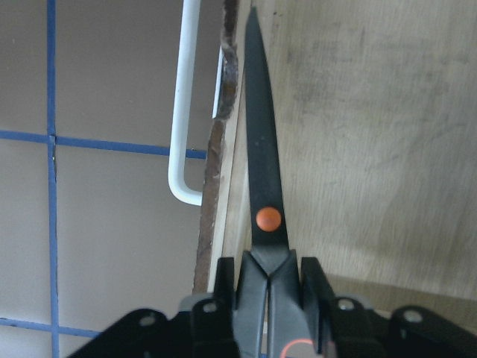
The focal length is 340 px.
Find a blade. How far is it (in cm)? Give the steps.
Position in the image: (270, 251)
Endpoints: (246, 28), (272, 272)
Apparent span = √((272 − 246)² + (272 − 28)²) = 245 px
Physical span ≈ 10.9 cm
Depth = focal length × physical span ÷ apparent span = 340 × 10.9 ÷ 245 = 15.1 cm
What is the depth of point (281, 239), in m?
0.14
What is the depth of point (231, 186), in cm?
22.3
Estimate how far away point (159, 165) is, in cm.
39.2
